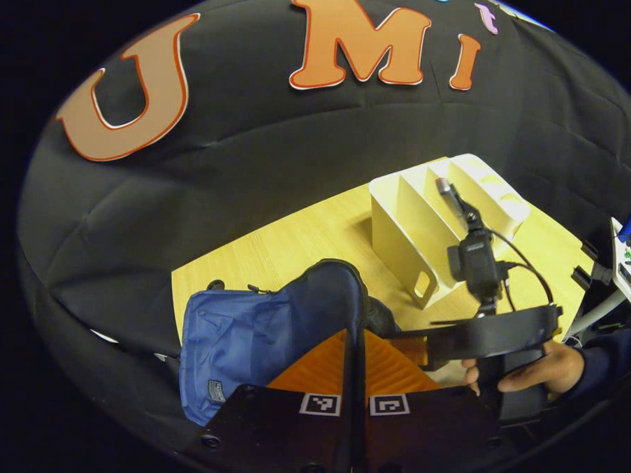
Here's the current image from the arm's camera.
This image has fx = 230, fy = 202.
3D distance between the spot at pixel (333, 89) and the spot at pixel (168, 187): 43.7 cm
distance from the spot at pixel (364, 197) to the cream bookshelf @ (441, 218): 35.4 cm
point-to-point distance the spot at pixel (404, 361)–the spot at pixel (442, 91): 80.7 cm
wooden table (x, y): (294, 246)
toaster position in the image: not in the image
